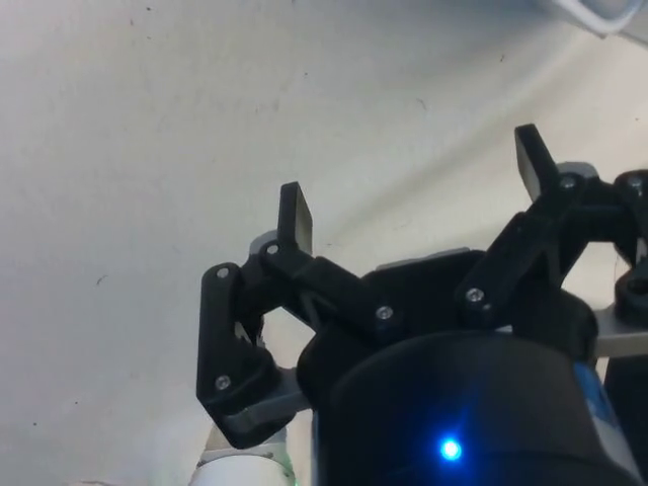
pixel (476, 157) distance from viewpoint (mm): 587
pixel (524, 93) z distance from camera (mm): 559
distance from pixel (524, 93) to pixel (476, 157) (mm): 70
